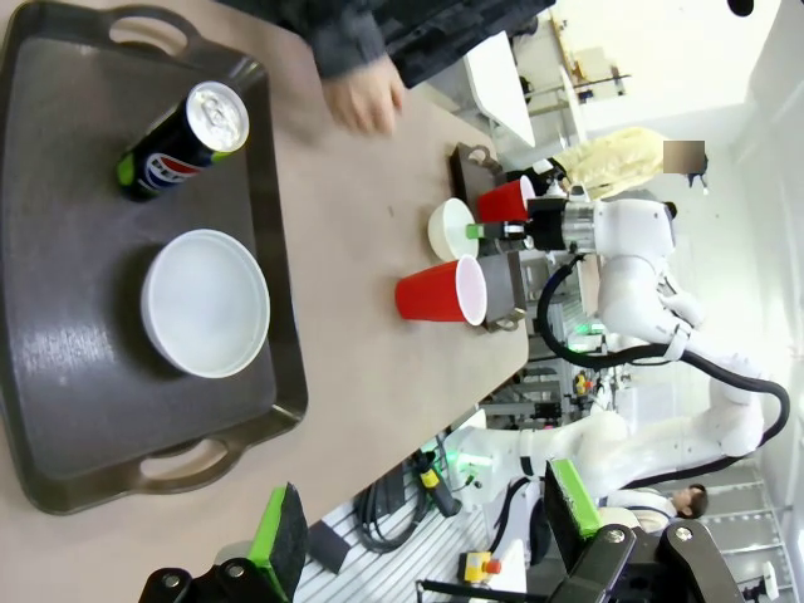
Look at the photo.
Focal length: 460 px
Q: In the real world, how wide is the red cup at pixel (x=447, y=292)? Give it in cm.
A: 7.8 cm
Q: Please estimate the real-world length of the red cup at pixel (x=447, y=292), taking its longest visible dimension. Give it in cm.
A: 13.4 cm
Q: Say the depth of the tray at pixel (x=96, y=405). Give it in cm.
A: 29.2 cm
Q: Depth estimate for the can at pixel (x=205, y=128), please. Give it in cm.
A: 26.8 cm
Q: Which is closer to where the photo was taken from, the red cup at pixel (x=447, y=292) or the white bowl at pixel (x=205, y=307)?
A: the white bowl
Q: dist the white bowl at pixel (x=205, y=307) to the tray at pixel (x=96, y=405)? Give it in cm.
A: 12.7 cm
